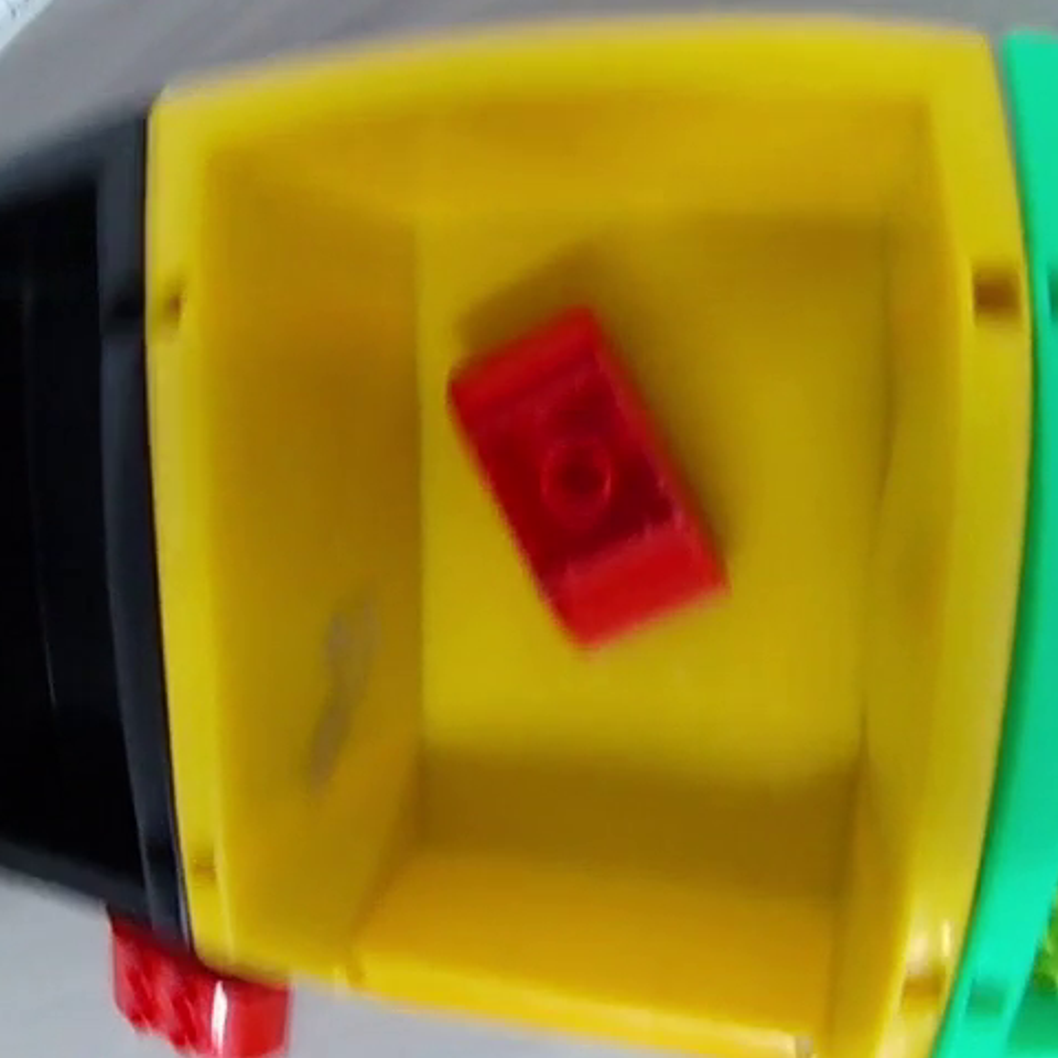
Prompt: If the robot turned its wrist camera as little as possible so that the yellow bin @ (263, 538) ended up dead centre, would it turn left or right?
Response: Left.

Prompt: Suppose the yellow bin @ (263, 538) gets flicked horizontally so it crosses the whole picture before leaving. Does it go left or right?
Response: Right.

